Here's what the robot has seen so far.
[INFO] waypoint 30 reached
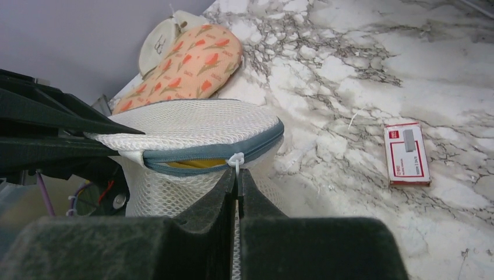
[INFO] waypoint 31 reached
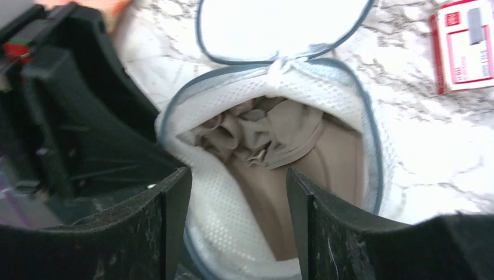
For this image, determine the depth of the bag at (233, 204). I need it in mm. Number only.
200

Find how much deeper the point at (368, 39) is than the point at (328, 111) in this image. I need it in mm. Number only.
61

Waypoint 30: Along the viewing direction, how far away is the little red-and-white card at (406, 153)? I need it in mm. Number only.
272

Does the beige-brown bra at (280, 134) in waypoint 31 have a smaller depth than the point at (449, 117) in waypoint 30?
Yes

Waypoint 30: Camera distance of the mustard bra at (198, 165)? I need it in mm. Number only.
151

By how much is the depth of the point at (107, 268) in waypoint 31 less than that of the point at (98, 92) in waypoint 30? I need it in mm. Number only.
620

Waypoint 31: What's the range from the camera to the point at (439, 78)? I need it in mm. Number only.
213

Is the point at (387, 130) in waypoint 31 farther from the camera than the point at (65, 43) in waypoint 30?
No

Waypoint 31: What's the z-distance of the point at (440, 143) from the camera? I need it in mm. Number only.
220

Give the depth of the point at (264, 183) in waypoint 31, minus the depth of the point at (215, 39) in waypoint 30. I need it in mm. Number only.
-256

